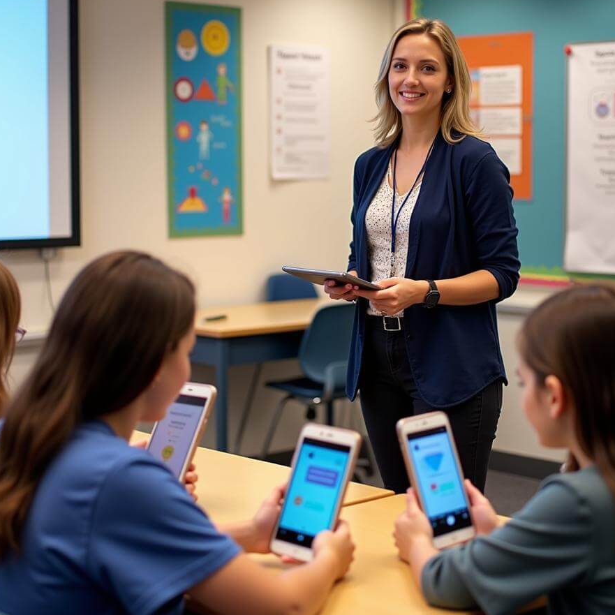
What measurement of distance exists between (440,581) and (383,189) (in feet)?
4.44

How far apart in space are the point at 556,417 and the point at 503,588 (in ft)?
0.83

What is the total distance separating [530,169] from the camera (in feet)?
17.1

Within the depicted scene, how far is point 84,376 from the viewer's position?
1.45 m

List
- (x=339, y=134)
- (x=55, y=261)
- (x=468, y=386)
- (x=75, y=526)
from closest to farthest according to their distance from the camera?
(x=75, y=526)
(x=468, y=386)
(x=55, y=261)
(x=339, y=134)

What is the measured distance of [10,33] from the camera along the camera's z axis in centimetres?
433

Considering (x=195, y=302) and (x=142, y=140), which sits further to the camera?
(x=142, y=140)

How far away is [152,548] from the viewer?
1399 mm

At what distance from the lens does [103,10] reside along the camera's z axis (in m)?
4.69

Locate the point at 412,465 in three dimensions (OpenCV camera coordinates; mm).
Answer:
(170, 256, 1739)

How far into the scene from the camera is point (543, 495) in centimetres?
149

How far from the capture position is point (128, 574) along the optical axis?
4.52ft

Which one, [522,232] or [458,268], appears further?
[522,232]

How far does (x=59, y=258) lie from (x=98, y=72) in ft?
2.76

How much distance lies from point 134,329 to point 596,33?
13.1 feet

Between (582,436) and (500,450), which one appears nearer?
(582,436)

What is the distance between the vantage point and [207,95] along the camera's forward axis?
5123 mm

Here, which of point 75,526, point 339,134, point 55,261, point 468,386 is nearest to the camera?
point 75,526

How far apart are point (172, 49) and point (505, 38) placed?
1.62 metres

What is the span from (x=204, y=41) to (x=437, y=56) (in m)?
2.63

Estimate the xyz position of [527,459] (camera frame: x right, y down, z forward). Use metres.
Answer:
(1.08, 0.75, 5.31)

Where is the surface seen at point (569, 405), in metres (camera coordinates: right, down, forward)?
(0.37, 0.14, 1.52)

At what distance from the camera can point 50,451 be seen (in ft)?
4.70
